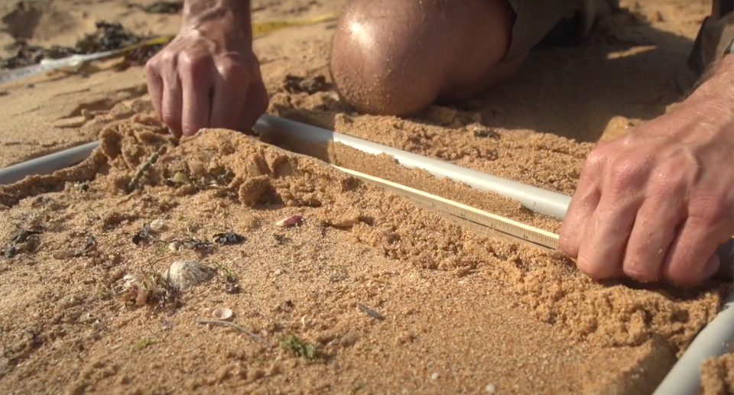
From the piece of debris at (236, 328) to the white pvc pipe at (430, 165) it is twenty-one centimetres.
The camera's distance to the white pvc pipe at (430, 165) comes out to sixty-six centimetres.
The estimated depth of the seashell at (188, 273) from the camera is fifty-six centimetres.
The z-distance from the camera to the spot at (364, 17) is eighty centimetres.
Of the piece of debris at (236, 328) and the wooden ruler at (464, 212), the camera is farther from the wooden ruler.
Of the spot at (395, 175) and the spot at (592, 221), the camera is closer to the spot at (592, 221).
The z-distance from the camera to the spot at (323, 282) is fifty-six centimetres.
